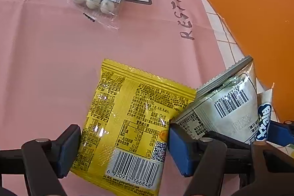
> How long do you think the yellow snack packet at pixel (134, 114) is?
0.077 m
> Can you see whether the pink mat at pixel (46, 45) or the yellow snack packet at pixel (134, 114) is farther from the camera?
The pink mat
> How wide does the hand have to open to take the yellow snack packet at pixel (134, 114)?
0.051 m
